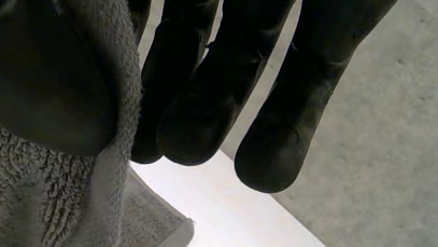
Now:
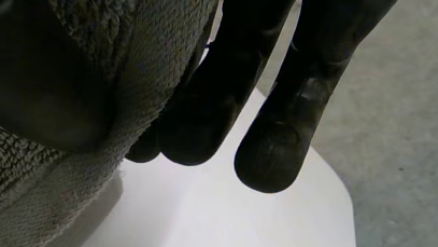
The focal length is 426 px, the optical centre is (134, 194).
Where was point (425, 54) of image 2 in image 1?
[406, 156]
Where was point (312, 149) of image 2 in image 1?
[317, 239]
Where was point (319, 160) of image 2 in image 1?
out of view
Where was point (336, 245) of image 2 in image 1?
out of view
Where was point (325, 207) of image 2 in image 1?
out of view
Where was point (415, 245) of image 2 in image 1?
out of view
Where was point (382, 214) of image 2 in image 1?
out of view
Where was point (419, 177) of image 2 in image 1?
out of view
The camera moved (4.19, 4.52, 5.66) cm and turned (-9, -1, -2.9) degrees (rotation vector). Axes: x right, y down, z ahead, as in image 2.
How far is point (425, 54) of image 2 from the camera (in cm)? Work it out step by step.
In image 1: (406, 156)
Lens distortion: too large to triangulate
Depth ≈ 50.4 cm
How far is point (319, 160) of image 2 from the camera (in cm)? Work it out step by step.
In image 1: out of view, so can't triangulate
Depth ≈ 58.2 cm
